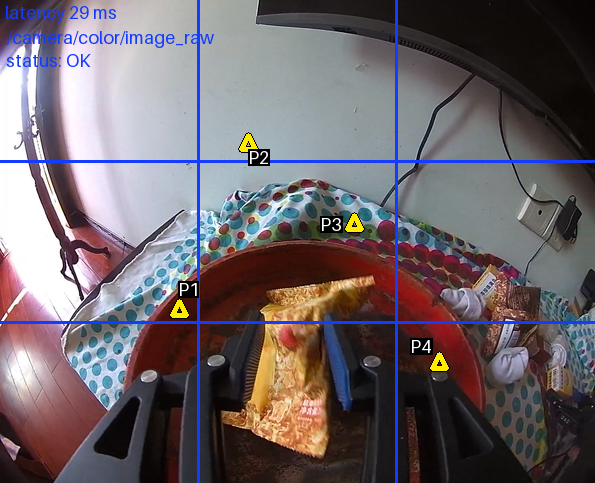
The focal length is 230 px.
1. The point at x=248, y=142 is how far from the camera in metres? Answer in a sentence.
From the look of it, the point at x=248, y=142 is 0.417 metres from the camera.
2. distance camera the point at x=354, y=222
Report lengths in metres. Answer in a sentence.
The camera's distance to the point at x=354, y=222 comes out to 0.365 metres.
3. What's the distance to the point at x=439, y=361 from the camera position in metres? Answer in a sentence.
The z-distance from the camera to the point at x=439, y=361 is 0.201 metres.
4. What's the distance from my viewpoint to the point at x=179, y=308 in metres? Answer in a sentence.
From where the picture was taken, the point at x=179, y=308 is about 0.195 metres away.
